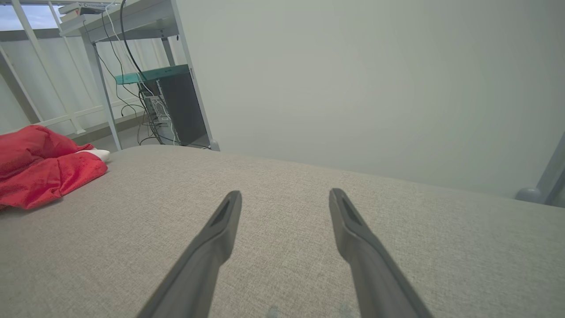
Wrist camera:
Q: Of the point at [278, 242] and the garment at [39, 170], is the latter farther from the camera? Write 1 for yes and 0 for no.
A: 1
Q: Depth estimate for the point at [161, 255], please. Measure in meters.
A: Maybe 0.20 meters.
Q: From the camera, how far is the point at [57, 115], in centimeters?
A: Around 131 centimeters.
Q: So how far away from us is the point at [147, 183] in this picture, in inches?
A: The point at [147, 183] sits about 13 inches away.
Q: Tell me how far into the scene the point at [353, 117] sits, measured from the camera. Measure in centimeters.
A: About 54 centimeters from the camera.
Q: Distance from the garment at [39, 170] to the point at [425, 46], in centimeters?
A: It comes to 70 centimeters.
